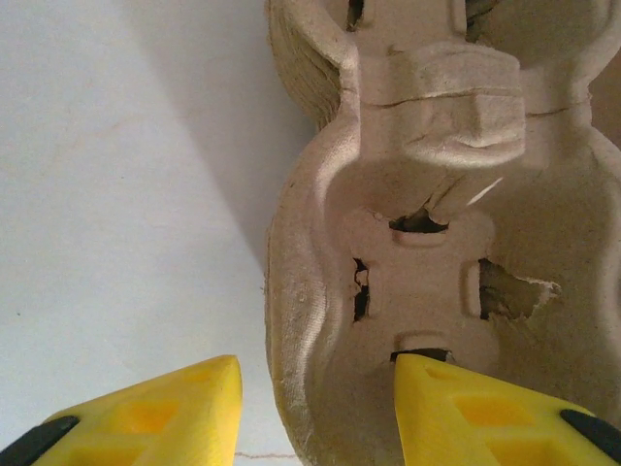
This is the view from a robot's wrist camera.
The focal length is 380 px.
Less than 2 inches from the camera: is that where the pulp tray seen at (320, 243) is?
no
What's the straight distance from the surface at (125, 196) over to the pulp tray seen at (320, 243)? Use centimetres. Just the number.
10
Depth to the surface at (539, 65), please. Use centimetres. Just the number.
12
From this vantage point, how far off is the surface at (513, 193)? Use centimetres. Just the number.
13
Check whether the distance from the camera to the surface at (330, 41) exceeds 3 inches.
yes
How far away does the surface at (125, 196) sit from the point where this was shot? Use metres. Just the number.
0.15
